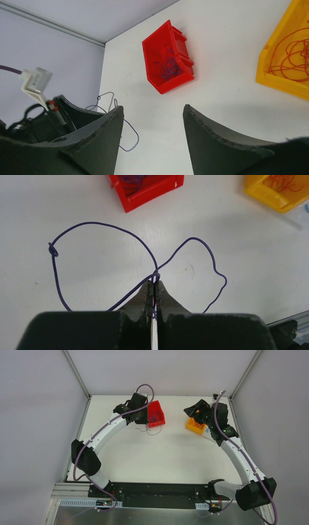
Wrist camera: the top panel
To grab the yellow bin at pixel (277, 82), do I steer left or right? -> My answer: right.
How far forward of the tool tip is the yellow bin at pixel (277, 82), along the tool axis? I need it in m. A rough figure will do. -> That'd be 0.10 m.
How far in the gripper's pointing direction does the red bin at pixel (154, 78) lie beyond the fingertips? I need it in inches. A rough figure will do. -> 10 in or so.
